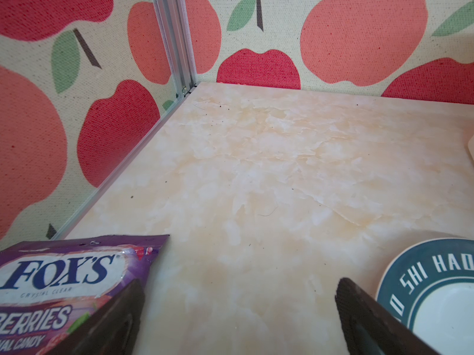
**Question:** Need to know: does aligning with the HAO SHI HAO WEI plate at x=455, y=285 require a leftward move of the jaws?
Options: No | Yes
**Answer:** No

**Question:** how far to the purple candy bag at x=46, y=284 from the fingertips
Options: 14.5 centimetres | 8.4 centimetres
**Answer:** 14.5 centimetres

**Question:** After a 2 centimetres push forward along its pointing axis, is the end effector still shy of the HAO SHI HAO WEI plate?
Options: No | Yes
**Answer:** Yes

